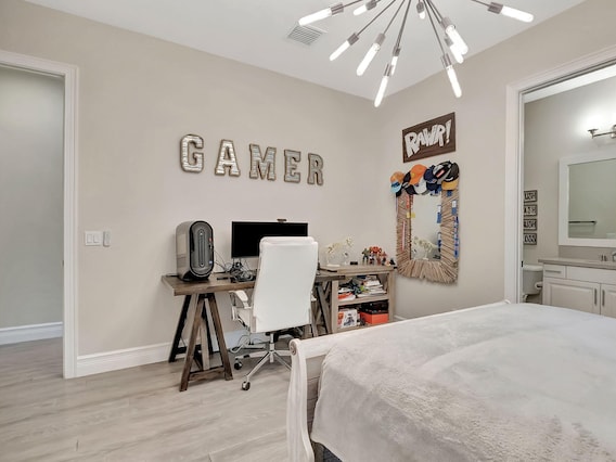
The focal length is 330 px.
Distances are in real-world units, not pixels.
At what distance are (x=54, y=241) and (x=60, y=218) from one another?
257 mm

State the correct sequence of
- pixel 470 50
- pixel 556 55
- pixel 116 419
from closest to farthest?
pixel 116 419 < pixel 556 55 < pixel 470 50

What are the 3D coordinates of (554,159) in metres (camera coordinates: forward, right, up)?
(3.59, 2.74, 0.79)

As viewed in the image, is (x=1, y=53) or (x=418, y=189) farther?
(x=418, y=189)

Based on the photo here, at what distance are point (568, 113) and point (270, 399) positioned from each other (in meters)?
4.10

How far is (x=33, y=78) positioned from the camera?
11.3 feet

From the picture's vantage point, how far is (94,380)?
2.51 metres

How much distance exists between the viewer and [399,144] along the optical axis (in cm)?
381

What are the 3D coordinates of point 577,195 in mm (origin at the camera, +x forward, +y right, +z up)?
(3408, 2837, 372)

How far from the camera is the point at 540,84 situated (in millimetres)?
2572

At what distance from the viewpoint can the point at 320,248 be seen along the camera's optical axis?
375 centimetres

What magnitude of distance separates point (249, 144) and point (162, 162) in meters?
0.85

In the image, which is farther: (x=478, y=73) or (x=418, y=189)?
(x=418, y=189)

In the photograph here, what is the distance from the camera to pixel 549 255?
11.8 ft

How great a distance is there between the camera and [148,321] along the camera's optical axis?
2857 mm

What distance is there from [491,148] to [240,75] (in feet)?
8.13

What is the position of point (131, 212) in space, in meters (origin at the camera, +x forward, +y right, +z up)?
(2.78, -1.49, 0.16)

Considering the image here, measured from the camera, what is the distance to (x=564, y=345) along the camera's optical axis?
1.22 meters

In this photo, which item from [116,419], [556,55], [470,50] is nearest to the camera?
[116,419]

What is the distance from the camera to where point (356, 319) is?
3.48 m

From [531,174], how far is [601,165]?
64cm

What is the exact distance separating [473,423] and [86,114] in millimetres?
3153

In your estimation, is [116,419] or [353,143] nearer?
[116,419]
